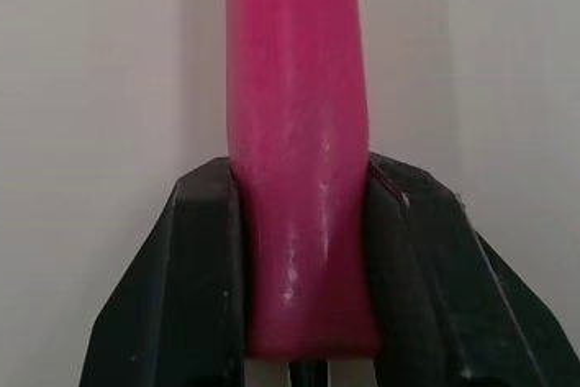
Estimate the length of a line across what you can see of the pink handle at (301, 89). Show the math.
Real size ≈ 1.9 cm
Endpoints: (229, 94), (365, 86)
Size in the image = √((365 - 229)² + (94 - 86)²) = 136 px
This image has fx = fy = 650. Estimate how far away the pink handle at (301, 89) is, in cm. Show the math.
Depth = focal length · real size / size in the image = 650 · 1.9 / 136 = 9.1 cm
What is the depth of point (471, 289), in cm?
6.4
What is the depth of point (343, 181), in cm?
8.4
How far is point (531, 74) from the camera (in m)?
0.117
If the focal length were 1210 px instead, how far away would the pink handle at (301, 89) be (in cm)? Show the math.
Depth = focal length · real size / size in the image = 1210 · 1.9 / 136 = 16.9 cm
